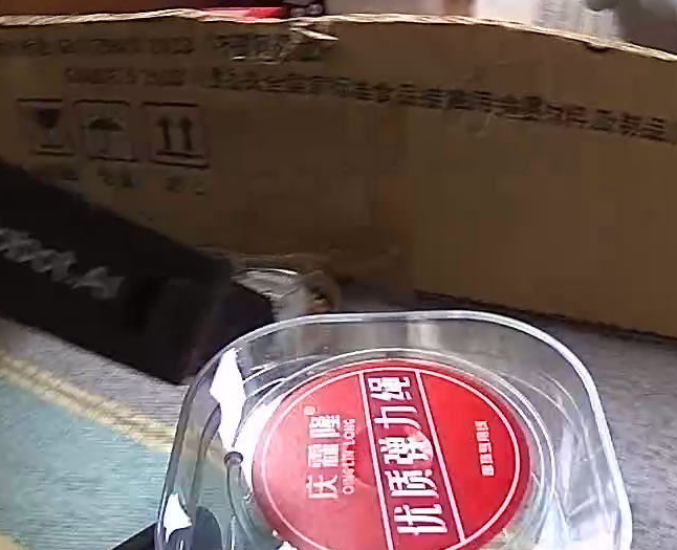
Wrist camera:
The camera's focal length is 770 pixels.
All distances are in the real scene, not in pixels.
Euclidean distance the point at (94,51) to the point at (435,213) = 10.4 cm.
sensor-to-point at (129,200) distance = 23.2 cm.
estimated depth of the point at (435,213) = 19.5 cm.
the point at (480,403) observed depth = 12.2 cm.
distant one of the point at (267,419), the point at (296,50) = The point at (296,50).
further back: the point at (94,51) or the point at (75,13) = The point at (75,13).
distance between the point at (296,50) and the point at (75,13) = 13.5 cm.
